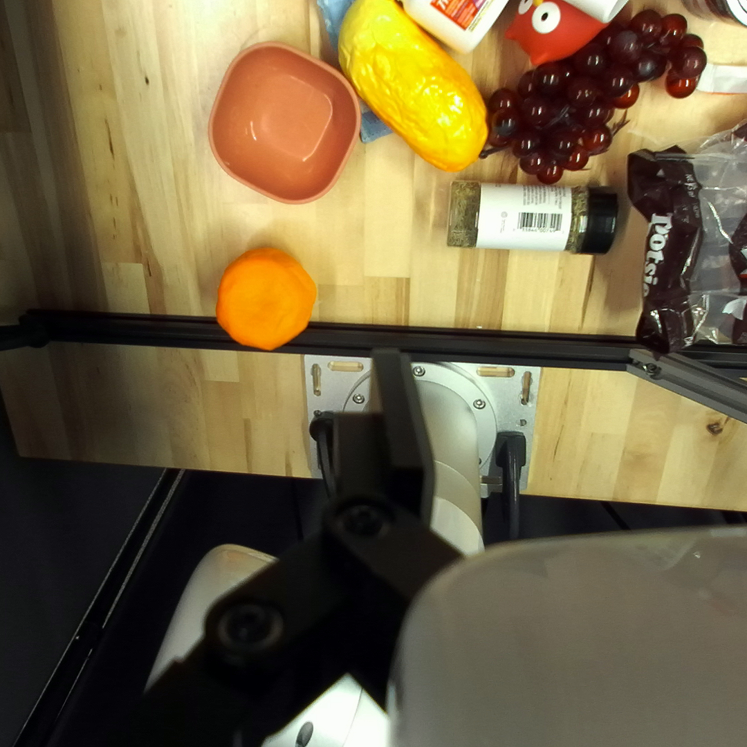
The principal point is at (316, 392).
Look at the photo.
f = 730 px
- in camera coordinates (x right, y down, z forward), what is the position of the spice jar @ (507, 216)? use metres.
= (0.123, -0.107, 0.473)
